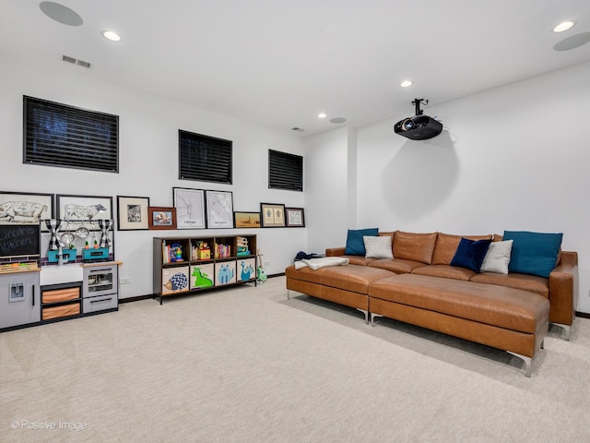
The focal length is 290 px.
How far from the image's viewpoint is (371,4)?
8.23 feet

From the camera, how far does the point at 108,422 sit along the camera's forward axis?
1.68 metres

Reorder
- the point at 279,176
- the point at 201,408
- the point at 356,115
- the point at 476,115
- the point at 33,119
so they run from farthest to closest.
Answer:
the point at 279,176
the point at 356,115
the point at 476,115
the point at 33,119
the point at 201,408

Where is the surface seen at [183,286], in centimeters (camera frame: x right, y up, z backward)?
(-162, -95, -426)

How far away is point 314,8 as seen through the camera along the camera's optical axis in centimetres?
257

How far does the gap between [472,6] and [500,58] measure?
1.14 metres

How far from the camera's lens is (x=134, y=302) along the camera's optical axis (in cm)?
414

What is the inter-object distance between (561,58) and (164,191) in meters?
5.38

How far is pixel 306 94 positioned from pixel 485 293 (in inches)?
134

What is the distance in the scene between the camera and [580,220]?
345cm

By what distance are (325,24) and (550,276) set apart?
324 centimetres

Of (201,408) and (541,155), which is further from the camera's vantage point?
(541,155)

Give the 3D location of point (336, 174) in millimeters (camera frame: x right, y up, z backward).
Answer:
(837, 929, -5840)

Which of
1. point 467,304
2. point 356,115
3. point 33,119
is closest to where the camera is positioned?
point 467,304

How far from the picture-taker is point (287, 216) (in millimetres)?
6160

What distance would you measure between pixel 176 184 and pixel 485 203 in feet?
15.2

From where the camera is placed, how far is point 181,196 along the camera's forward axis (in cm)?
467

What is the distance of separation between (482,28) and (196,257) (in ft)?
14.5

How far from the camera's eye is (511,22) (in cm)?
273

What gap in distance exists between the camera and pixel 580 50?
3.19 m

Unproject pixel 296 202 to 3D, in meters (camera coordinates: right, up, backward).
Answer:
(0.03, 0.41, -6.42)

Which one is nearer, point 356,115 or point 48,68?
point 48,68

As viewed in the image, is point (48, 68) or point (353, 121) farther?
point (353, 121)
